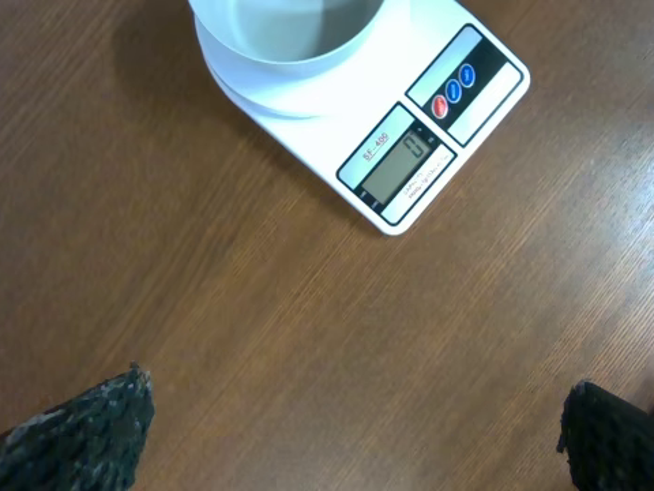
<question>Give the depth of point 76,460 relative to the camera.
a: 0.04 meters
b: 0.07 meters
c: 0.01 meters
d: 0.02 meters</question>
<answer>b: 0.07 meters</answer>
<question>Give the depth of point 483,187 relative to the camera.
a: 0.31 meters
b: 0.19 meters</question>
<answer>a: 0.31 meters</answer>
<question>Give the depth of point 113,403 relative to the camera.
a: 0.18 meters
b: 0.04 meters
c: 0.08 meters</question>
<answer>c: 0.08 meters</answer>
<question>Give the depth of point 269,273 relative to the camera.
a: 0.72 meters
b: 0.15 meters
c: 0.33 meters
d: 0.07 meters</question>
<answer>c: 0.33 meters</answer>
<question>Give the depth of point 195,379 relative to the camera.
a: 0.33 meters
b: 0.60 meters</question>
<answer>a: 0.33 meters</answer>
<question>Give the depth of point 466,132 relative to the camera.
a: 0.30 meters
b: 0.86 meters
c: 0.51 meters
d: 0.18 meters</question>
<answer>a: 0.30 meters</answer>
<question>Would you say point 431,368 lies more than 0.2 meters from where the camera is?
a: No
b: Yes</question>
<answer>b: Yes</answer>
